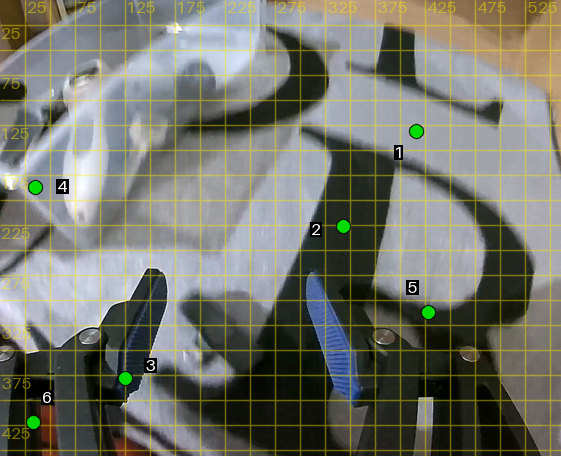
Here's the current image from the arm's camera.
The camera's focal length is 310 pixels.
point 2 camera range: 6.5 in.
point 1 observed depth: 8.4 in.
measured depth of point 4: 3.8 in.
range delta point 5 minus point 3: 3.0 in.
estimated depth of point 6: 1.9 in.
